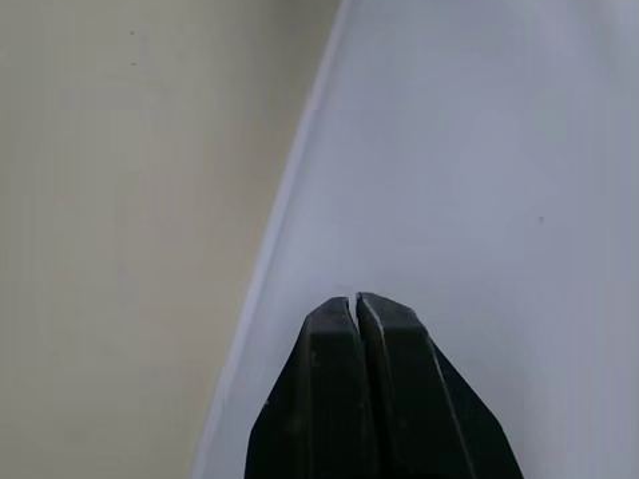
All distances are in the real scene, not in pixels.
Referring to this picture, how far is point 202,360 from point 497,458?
0.067m

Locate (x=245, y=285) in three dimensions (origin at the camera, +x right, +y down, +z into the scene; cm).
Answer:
(-1.7, 1.1, 12.0)

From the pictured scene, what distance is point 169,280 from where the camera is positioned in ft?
0.386

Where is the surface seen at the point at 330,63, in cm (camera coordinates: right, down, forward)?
(0.3, -5.1, 15.6)

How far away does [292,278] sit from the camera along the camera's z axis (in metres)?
0.120

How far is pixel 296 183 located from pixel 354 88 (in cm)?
3.2

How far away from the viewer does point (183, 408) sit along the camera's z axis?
10.4 centimetres

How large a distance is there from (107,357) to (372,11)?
0.128m

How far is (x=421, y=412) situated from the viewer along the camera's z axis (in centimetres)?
6.4

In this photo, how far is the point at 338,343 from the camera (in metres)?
0.075

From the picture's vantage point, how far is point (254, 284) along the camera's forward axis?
12.0cm

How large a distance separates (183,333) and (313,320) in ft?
0.137

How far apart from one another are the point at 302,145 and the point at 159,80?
0.144 ft

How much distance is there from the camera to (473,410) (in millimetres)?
66

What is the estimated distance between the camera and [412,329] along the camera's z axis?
7.5 centimetres

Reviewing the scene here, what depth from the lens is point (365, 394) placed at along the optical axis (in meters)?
0.068

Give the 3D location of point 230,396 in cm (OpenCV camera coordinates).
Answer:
(-1.8, 3.2, 10.7)
